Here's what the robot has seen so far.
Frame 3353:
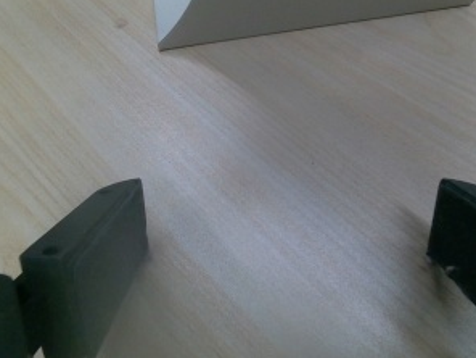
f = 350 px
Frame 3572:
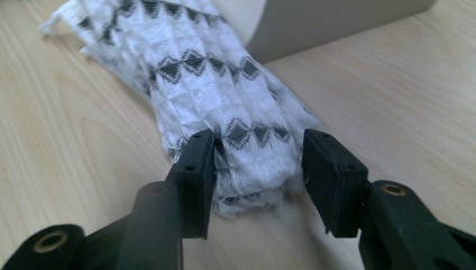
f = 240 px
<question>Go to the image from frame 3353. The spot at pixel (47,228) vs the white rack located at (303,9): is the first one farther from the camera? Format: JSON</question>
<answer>{"answer": false}</answer>
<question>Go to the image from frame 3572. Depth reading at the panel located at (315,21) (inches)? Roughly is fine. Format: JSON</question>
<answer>{"answer_in": 5}</answer>
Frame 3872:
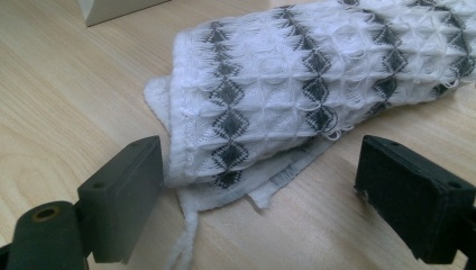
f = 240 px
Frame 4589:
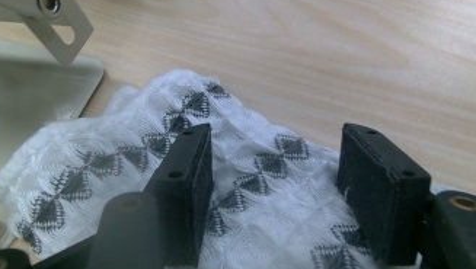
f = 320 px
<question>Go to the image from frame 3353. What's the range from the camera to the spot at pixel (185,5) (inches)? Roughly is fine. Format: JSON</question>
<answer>{"answer_in": 5}</answer>
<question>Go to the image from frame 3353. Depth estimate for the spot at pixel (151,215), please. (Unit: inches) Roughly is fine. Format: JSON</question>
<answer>{"answer_in": 4}</answer>
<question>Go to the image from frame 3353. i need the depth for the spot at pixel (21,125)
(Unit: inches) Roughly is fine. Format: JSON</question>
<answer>{"answer_in": 5}</answer>
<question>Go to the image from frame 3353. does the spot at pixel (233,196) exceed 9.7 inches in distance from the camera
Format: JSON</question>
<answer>{"answer": false}</answer>
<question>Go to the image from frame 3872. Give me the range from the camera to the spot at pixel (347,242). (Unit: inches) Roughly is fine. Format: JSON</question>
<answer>{"answer_in": 4}</answer>
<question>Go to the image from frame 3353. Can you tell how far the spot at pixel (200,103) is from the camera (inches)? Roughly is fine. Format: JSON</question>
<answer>{"answer_in": 5}</answer>
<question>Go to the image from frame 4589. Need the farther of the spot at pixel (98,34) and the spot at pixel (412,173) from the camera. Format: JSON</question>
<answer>{"answer": "spot at pixel (98,34)"}</answer>
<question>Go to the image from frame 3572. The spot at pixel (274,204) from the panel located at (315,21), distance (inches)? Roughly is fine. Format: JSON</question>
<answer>{"answer_in": 4}</answer>
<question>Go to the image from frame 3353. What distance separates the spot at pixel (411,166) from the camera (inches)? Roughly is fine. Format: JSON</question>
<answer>{"answer_in": 4}</answer>
